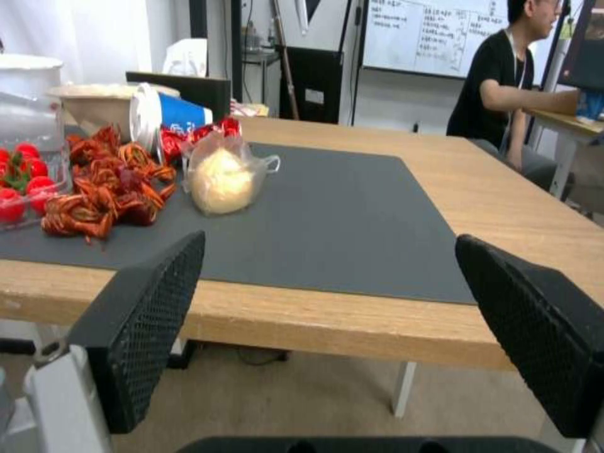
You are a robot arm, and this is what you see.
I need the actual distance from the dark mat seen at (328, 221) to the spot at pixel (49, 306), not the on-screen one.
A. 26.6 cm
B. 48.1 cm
A
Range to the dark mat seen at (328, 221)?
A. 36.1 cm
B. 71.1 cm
A
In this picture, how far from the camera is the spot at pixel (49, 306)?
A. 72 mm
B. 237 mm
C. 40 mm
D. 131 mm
B
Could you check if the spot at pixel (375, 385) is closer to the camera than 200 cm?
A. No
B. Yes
B
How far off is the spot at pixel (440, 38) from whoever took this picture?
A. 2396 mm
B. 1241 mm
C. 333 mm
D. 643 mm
A
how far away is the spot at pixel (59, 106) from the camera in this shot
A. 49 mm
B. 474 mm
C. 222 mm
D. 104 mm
B
